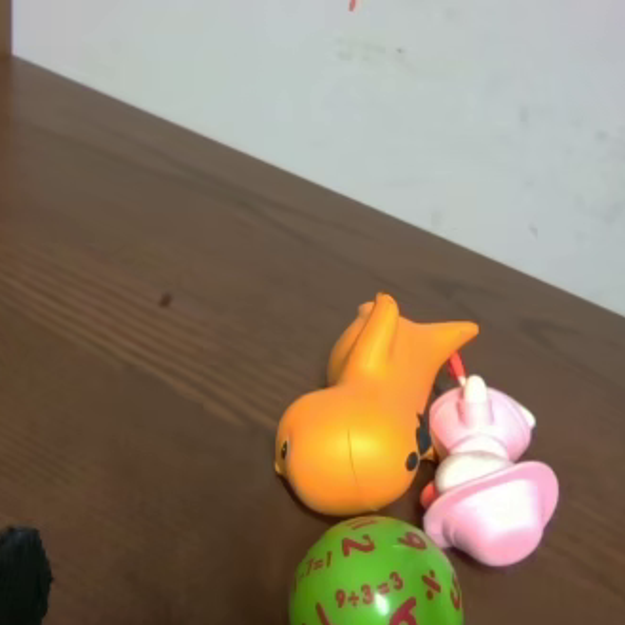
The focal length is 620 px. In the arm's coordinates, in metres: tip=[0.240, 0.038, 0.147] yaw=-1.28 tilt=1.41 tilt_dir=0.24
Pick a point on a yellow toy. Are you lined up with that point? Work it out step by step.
Yellow toy: at (348, 456)
Spot straight below the gripper: below the image
Error right in the image ≈ 0.043 m
Error up in the image ≈ 0.136 m
Image right, in the arm's axes = (cos(yaw), sin(yaw)) = (cos(-1.28), sin(-1.28)) = (0.287, -0.958)
Image up, in the arm's axes = (-sin(yaw), cos(yaw)) = (0.958, 0.287)
Move = error right × image right + error up × image up = 0.043 × (0.287, -0.958) + 0.136 × (0.958, 0.287) = (0.143, -0.002) m
Target = tip + move = (0.240, 0.038) + (0.143, -0.002) = (0.383, 0.036) m
Length of the move = √(0.143² + (-0.002)²) = 0.143 m
Lined up (within 0.02 m)? 0.143 ≥ 0.02, so no
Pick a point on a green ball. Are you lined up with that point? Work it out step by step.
Green ball: at (377, 616)
Spot straight below the gripper: below the image
Error right in the image ≈ 0.051 m
Error up in the image ≈ 0.060 m
Image right, in the arm's axes = (cos(yaw), sin(yaw)) = (cos(-1.28), sin(-1.28)) = (0.287, -0.958)
Image up, in the arm's axes = (-sin(yaw), cos(yaw)) = (0.958, 0.287)
Move = error right × image right + error up × image up = 0.051 × (0.287, -0.958) + 0.060 × (0.958, 0.287) = (0.072, -0.032) m
Target = tip + move = (0.240, 0.038) + (0.072, -0.032) = (0.312, 0.006) m
Length of the move = √(0.072² + (-0.032)²) = 0.079 m
Lined up (within 0.02 m)? 0.079 ≥ 0.02, so no
